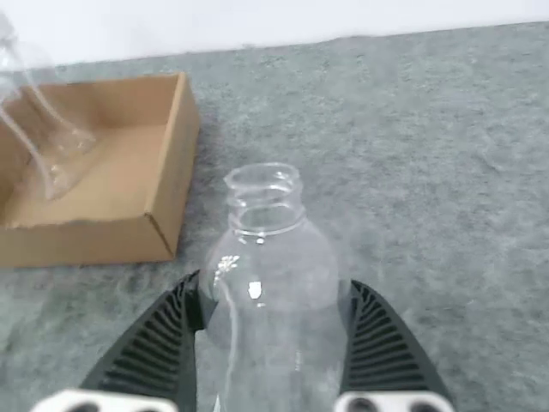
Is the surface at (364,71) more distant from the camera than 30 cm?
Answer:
yep
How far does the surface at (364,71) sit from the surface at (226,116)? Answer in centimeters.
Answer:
Around 15.8 cm, point to point.
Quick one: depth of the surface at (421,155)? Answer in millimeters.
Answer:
I'd say 325 mm.
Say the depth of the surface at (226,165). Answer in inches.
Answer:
13.2 in, roughly.
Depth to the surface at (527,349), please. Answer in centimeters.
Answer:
That's 21.7 cm.
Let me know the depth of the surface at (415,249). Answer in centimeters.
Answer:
I'd say 26.6 cm.
